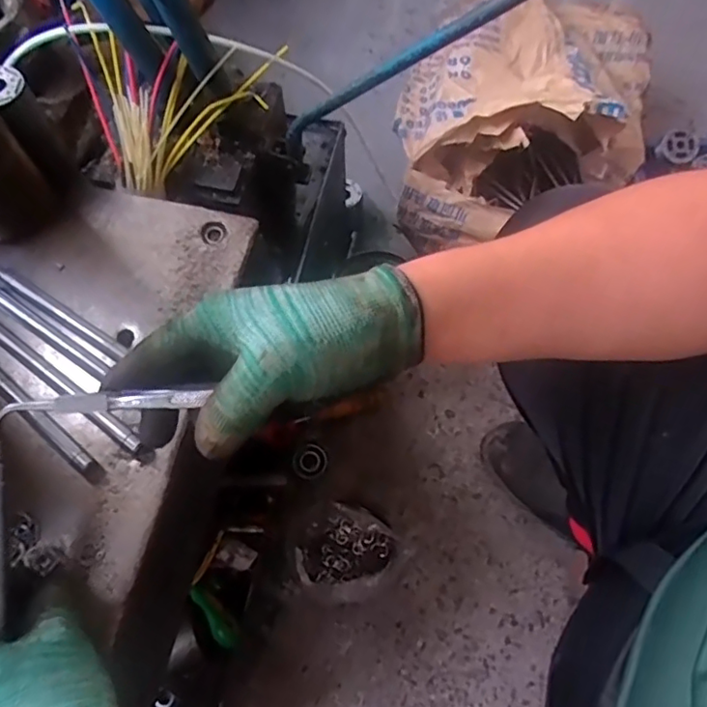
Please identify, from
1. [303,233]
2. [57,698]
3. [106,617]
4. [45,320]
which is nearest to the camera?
[57,698]

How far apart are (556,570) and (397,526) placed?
0.698ft

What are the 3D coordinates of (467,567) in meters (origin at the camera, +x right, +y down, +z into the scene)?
(0.150, 0.281, 0.770)

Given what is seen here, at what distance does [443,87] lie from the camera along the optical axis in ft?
2.66

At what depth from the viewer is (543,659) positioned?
0.72 metres

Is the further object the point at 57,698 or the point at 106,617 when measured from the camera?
the point at 106,617

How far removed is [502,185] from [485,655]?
68.0cm

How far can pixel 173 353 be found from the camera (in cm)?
31.0

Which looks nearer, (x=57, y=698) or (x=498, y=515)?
(x=57, y=698)

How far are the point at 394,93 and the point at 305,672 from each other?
0.79 m

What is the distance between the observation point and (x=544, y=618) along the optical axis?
29.18 inches

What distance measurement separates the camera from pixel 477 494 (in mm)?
802

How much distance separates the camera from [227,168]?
573 mm

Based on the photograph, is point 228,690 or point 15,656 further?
point 228,690

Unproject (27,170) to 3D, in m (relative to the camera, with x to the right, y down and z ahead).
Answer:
(-0.237, -0.133, 0.419)

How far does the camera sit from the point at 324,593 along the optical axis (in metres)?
0.69

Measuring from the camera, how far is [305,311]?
0.29 metres

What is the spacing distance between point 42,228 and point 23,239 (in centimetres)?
1.5

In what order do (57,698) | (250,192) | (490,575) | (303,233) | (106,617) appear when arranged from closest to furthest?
(57,698), (106,617), (250,192), (303,233), (490,575)

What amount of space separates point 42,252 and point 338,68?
997 mm

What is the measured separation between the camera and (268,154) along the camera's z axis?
1.931ft

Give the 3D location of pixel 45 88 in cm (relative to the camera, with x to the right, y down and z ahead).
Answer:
(-35.7, -30.8, 66.9)

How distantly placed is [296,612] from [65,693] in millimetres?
514
